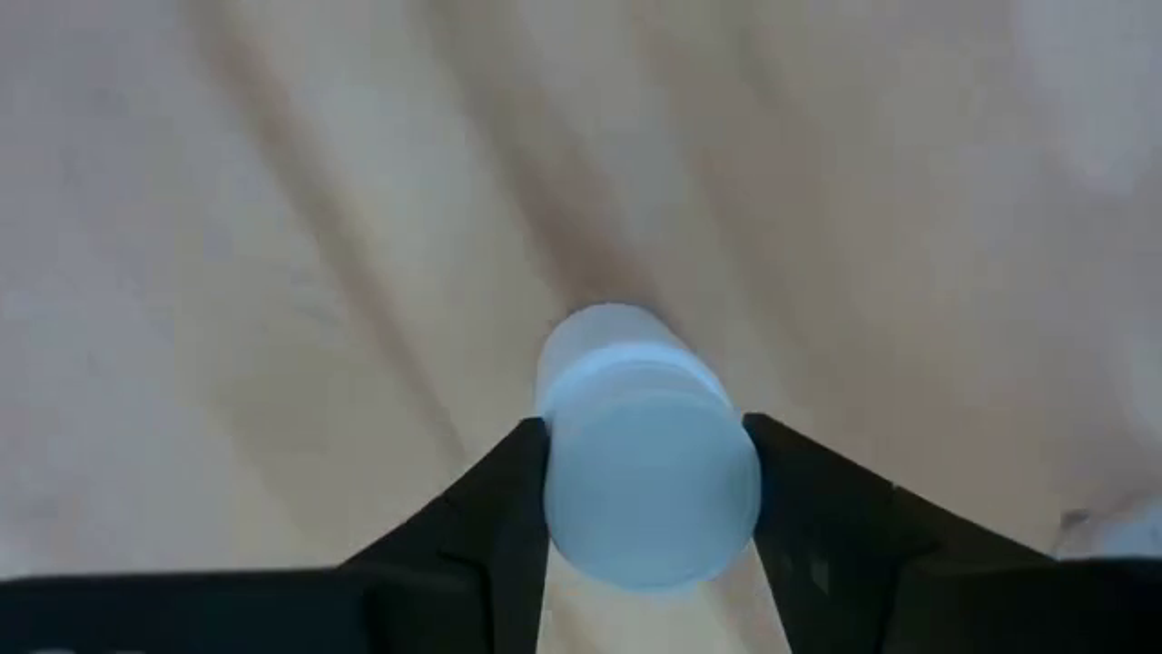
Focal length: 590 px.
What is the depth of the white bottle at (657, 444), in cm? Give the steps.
Actual span ≈ 3.0 cm
Edge pixels: (550, 454), (749, 437)
Span in the image = √((749 - 550)² + (454 - 437)²) = 200 px
Distance = focal length × actual span / span in the image = 590 × 3.0 / 200 = 8.8 cm
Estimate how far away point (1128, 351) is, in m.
0.174
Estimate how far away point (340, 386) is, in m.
0.154
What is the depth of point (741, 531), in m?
0.091
